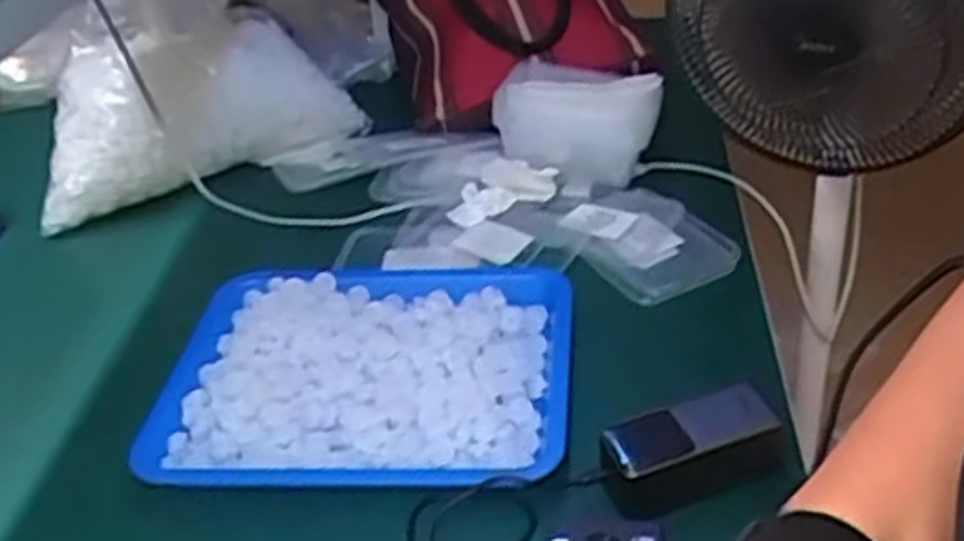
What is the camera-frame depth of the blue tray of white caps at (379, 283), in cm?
84.4
